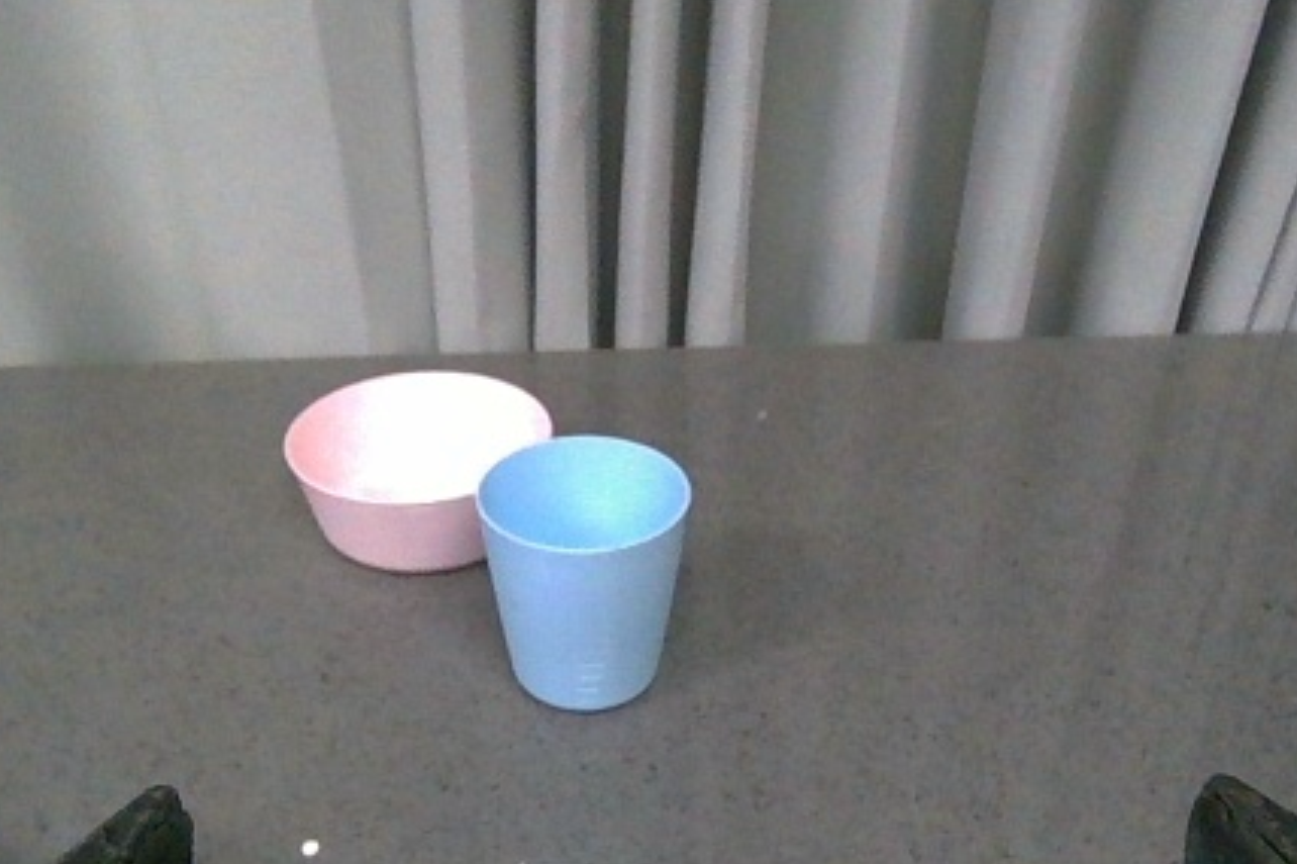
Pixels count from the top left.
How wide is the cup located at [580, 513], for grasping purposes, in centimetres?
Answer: 6.3 centimetres
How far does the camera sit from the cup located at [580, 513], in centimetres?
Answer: 46.8 centimetres
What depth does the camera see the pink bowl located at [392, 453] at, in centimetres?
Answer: 58.4 centimetres
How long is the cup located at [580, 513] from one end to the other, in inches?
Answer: 4.0 inches
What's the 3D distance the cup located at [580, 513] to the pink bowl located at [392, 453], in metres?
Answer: 0.151 metres
